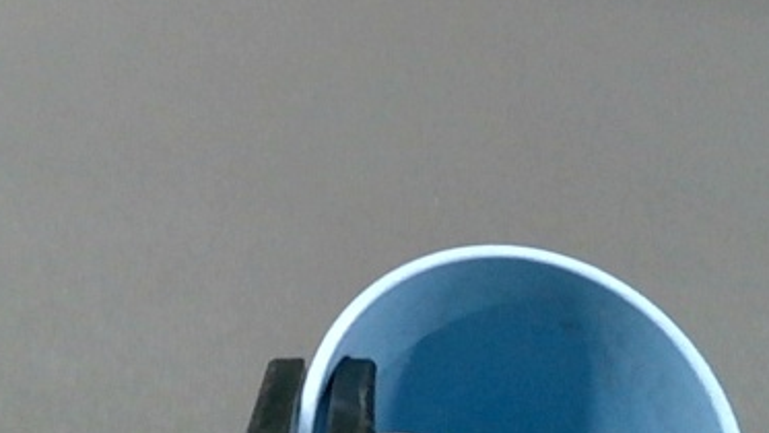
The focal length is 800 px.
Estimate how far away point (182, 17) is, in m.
0.37
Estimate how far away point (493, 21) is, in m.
0.36
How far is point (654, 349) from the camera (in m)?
0.15
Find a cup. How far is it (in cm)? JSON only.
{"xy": [532, 431], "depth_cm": 19.0}
